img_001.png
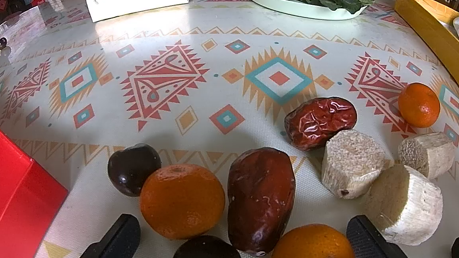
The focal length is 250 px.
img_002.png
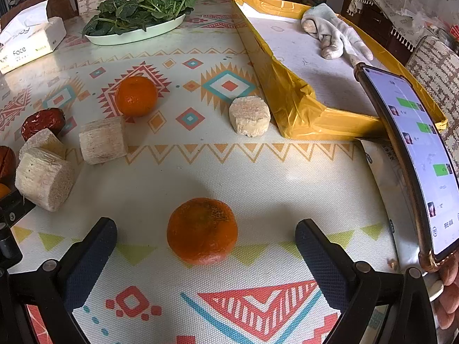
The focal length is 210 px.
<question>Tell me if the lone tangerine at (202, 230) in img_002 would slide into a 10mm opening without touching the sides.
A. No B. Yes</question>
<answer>A.</answer>
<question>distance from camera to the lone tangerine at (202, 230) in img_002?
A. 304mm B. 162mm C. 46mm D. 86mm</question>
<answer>D.</answer>
